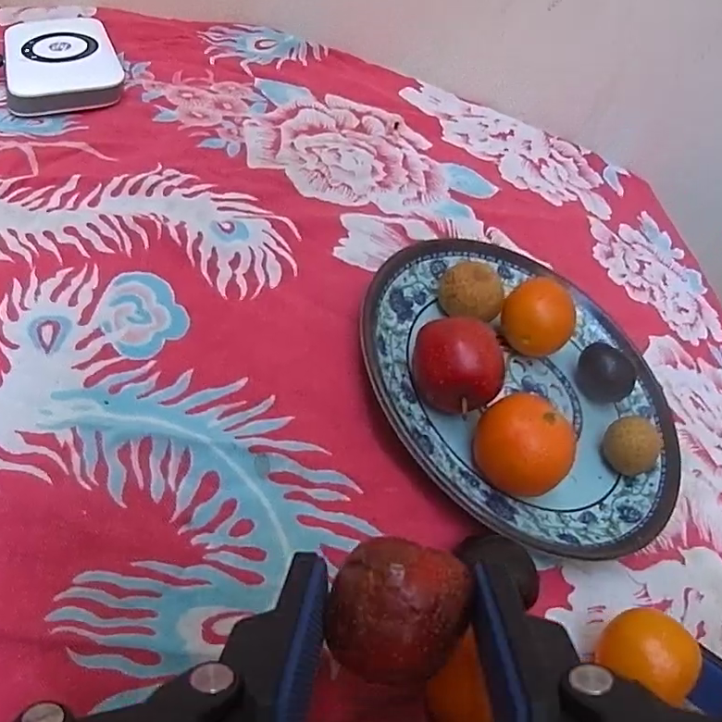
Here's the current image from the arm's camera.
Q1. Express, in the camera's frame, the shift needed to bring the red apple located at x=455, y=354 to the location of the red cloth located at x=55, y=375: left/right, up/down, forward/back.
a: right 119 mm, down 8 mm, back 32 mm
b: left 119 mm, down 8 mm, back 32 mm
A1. b

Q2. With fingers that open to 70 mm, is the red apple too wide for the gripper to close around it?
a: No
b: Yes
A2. a

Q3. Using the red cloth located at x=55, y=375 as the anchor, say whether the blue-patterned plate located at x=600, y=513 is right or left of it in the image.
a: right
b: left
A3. a

